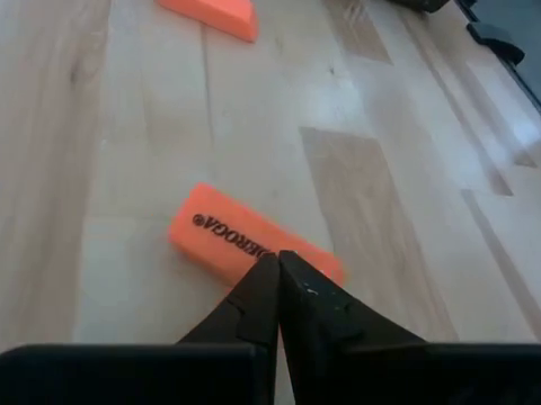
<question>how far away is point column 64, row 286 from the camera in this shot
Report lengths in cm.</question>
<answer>9.7</answer>
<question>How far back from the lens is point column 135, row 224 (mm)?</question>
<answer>115</answer>
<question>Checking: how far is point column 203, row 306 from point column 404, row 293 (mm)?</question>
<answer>79</answer>
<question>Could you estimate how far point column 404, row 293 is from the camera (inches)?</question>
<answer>5.7</answer>
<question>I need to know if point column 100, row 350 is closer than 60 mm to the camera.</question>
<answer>Yep.</answer>
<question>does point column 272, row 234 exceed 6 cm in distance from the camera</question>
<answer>Yep.</answer>
